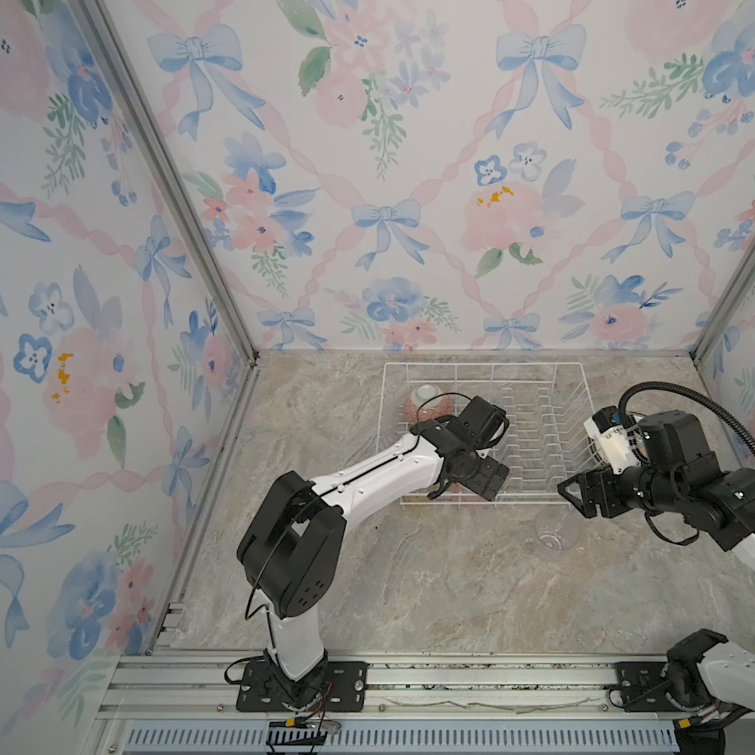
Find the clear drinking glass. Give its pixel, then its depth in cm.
(560, 529), 89.4 cm
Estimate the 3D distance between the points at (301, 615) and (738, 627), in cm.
74.9
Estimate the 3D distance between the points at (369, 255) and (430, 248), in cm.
13.6
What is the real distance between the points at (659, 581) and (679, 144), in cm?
81.1
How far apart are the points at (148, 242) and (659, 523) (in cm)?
110.8
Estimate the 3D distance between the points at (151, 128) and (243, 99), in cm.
17.0
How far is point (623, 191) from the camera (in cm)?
94.0
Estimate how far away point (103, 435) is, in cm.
73.2
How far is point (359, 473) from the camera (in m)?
0.540
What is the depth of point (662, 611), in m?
0.834
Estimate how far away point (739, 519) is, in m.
0.480
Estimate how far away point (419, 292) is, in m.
1.130
